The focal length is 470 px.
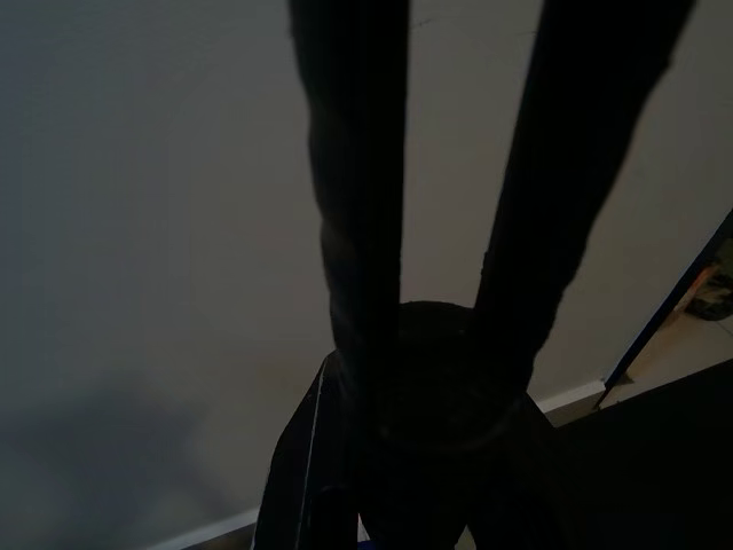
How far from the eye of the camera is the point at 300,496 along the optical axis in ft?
0.21

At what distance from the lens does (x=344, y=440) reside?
0.228 feet

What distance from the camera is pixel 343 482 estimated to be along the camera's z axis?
6.6 centimetres

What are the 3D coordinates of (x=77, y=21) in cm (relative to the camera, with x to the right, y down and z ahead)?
(-11.8, -10.1, 18.5)

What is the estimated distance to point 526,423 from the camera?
70 millimetres

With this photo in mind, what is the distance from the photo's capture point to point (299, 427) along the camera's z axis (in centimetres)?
7.4

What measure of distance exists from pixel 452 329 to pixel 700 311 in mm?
1179

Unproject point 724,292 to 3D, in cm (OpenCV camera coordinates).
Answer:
(77.7, 4.9, 99.7)

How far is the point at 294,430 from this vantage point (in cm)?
7.5

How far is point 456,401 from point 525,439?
0.02 meters

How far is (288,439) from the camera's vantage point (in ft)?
0.24

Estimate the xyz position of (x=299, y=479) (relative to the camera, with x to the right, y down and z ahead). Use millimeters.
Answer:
(-10, 30, 66)

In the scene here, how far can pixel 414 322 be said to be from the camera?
6.9 cm

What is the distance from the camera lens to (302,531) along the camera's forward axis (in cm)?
6.0
